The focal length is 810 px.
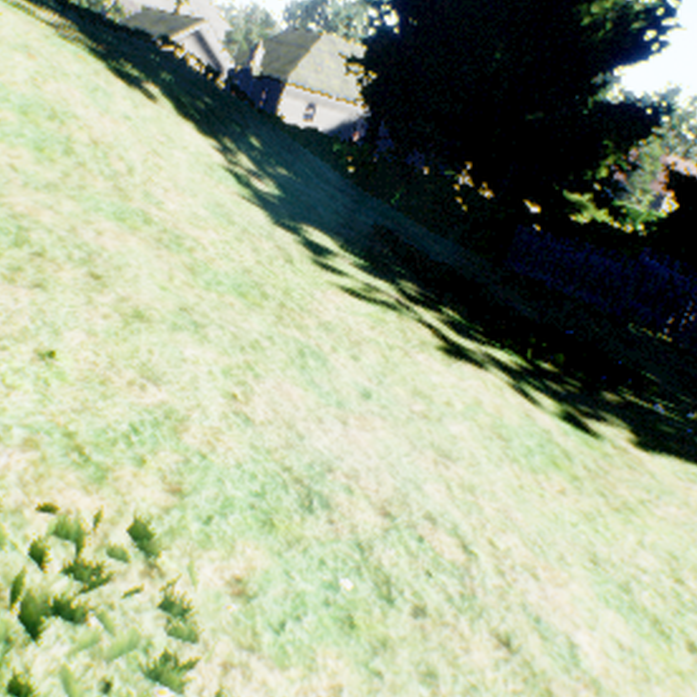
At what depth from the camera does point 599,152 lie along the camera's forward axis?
3089 centimetres

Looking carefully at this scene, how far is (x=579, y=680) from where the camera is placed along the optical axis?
8.50ft

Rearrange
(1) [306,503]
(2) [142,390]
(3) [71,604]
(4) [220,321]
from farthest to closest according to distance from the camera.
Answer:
(4) [220,321] > (2) [142,390] > (1) [306,503] > (3) [71,604]

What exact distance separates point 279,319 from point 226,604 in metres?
2.46

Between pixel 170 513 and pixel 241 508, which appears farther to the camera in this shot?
pixel 241 508

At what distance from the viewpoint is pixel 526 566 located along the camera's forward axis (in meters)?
3.11

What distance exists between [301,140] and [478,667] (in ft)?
101

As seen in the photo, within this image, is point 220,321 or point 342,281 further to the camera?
point 342,281

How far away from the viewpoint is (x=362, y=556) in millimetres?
2703

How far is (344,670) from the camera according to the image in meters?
2.19

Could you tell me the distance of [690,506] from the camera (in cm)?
461

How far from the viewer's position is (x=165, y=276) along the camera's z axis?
13.9ft

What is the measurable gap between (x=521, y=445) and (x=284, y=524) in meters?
1.95

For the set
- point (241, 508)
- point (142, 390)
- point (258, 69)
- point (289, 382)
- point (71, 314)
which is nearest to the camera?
point (241, 508)

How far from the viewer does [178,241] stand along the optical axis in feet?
16.2

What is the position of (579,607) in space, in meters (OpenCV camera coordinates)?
(0.83, 0.93, 3.02)

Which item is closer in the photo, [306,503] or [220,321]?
[306,503]

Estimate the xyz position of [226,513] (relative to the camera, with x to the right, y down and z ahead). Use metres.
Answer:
(-0.40, 0.53, 2.65)

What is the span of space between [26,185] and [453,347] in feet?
9.35

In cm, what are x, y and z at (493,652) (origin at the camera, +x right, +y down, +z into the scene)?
(43, 91, 250)

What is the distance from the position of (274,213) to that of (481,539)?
4425 mm

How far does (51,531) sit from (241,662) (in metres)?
0.62

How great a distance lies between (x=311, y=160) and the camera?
435 inches
